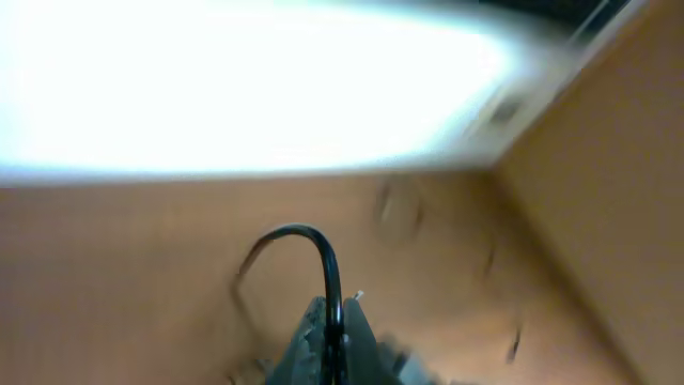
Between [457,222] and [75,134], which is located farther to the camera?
[457,222]

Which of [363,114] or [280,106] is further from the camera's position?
[363,114]

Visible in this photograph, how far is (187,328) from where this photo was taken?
1.860 ft

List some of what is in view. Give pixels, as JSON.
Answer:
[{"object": "black cable", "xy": [320, 245]}]

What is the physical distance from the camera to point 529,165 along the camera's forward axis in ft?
3.382

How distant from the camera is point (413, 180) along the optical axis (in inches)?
40.32

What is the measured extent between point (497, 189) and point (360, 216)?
1.736ft

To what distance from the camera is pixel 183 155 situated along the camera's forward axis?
2.156ft

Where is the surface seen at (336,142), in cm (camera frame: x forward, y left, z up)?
(77.5, 1.5, 11.2)

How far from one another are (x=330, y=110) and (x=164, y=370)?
20.86 inches

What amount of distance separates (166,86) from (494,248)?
86.4 cm

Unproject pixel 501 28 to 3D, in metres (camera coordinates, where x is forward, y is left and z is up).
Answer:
(0.682, -0.314, 0.326)

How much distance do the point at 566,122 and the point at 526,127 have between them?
0.100m

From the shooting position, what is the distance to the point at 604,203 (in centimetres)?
85.4

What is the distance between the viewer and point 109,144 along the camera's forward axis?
58.5 centimetres

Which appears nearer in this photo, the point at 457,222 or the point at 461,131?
the point at 461,131

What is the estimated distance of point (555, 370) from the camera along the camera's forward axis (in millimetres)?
760

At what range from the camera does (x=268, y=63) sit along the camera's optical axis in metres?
0.573
